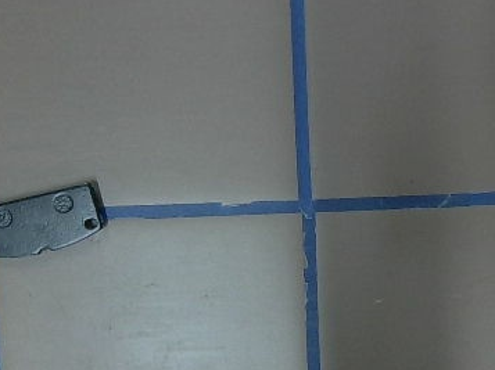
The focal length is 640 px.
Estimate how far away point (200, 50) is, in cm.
46.2
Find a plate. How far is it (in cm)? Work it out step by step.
Pixel: (38, 222)
Edges: (33, 196), (46, 249)
Size in the image = √((46 − 33)² + (249 − 196)²) = 55 px
Physical size ≈ 4.0 cm
Depth = focal length × physical size / size in the image = 640 × 4.0 / 55 = 46.5 cm
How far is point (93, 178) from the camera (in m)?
0.470
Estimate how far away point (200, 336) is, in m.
0.487
